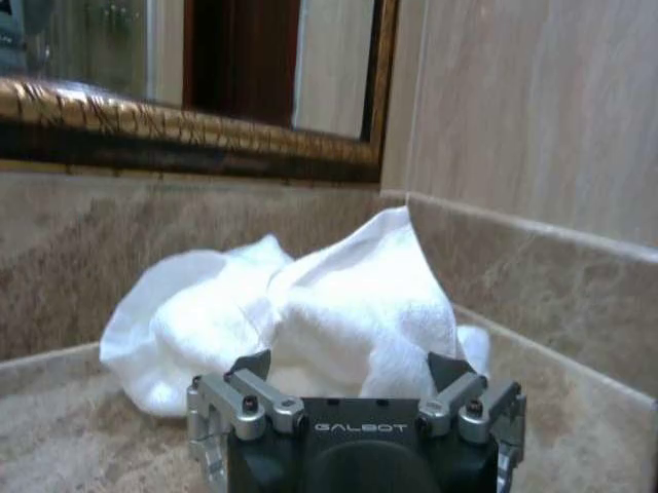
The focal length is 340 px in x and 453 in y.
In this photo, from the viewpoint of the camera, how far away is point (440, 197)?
0.529 m

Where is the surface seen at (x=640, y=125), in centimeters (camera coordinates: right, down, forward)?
(33.2, -10.2, 35.8)

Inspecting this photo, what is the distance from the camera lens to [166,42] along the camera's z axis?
140.9 cm

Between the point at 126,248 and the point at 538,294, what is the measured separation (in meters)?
0.466

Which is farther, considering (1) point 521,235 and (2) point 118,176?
(1) point 521,235

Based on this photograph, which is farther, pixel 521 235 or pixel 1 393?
pixel 521 235

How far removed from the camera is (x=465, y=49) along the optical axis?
1.620 feet

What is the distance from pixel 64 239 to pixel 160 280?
9.3cm

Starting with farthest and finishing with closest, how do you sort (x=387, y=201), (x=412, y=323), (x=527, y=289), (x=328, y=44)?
1. (x=328, y=44)
2. (x=387, y=201)
3. (x=527, y=289)
4. (x=412, y=323)

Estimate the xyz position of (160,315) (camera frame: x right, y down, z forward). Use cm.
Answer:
(-12.0, 3.4, 23.1)

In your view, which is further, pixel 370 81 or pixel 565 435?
pixel 370 81

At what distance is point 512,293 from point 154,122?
44.4cm

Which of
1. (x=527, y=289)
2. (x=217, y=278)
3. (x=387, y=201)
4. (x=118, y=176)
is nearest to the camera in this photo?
(x=217, y=278)

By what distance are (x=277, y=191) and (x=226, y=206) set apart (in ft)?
0.211

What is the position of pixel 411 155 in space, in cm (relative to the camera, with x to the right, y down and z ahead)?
(13.4, -12.2, 56.5)

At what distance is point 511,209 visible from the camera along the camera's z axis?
45.3cm

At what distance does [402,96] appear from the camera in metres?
0.538

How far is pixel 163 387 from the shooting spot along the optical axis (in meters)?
0.226

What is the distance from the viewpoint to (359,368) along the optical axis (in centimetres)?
20.1

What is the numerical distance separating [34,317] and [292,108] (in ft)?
2.025

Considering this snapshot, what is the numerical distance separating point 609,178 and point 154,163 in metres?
0.486

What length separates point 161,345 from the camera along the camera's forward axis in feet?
0.743

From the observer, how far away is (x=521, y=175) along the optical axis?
0.443 meters
